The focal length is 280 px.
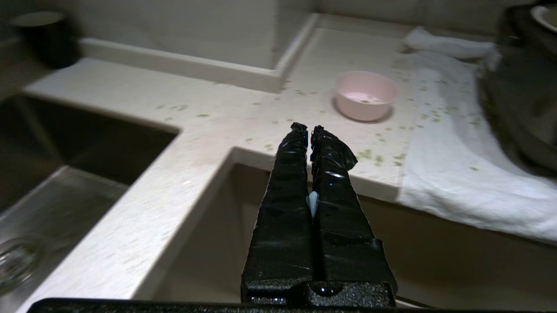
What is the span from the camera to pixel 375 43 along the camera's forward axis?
789mm

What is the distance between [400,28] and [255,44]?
49.7cm

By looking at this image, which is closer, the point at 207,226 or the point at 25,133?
the point at 207,226

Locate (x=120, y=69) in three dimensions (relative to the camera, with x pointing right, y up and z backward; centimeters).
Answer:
(-35.3, 19.7, -62.3)

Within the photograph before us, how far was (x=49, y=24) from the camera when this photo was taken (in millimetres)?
572

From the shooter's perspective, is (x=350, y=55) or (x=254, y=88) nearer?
(x=254, y=88)

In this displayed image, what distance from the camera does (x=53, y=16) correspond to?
59.0 centimetres

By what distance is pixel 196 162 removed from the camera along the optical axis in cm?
43.6

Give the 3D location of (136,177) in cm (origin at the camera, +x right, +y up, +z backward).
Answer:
(-31.6, -4.0, -62.4)

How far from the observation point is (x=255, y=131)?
1.636ft

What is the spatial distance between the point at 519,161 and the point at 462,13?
500mm

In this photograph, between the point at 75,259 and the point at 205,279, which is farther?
the point at 205,279

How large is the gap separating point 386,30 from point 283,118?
515 mm

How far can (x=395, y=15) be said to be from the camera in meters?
0.803

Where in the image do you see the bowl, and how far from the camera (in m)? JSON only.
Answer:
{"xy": [366, 94], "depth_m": 0.587}

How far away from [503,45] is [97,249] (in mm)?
691

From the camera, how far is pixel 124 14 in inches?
22.88

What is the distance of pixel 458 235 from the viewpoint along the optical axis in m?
0.469
